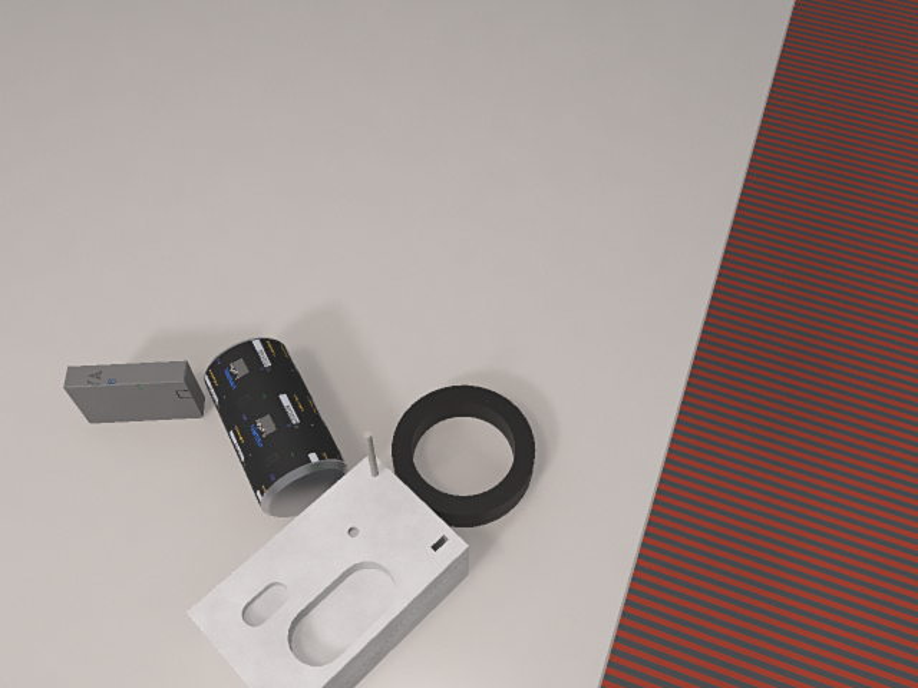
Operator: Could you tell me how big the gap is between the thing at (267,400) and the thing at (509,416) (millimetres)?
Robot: 33
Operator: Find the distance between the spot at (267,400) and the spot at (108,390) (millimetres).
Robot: 123
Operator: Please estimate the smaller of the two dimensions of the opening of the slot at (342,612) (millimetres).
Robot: 38
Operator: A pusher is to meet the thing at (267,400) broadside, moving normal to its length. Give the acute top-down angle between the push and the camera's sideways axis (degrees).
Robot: 28
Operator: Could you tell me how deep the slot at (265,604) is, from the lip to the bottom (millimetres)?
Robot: 7
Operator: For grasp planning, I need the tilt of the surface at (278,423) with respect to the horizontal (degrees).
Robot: 3
